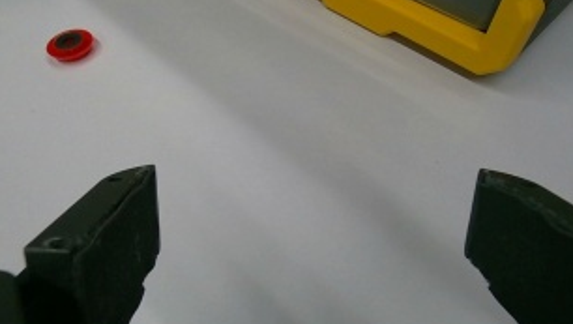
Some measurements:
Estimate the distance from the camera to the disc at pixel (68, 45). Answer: Somewhere near 10.2 inches.
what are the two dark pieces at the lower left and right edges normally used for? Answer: gripping objects
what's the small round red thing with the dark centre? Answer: a small disc, maybe a magnet
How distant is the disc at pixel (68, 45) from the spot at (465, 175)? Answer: The distance is about 9.9 inches.
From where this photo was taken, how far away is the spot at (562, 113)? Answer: 9.0 inches or so.
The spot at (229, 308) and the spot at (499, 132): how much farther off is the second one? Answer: Looks like 2.2 inches.
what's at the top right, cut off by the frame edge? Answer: part of a yellow and grey object, maybe a device
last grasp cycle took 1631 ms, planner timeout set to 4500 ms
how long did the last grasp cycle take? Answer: The last grasp cycle took 1631 ms.
